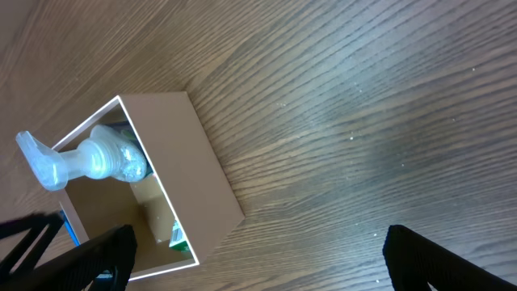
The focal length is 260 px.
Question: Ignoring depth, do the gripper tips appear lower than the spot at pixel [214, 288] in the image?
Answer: No.

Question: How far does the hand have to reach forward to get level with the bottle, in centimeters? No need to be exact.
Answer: 15 centimetres.

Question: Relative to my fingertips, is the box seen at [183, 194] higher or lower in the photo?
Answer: Higher.

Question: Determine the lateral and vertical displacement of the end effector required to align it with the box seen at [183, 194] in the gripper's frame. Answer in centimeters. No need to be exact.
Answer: 8 centimetres left, then 9 centimetres down.

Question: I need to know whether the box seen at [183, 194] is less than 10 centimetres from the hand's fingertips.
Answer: No.

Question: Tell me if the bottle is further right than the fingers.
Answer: No.

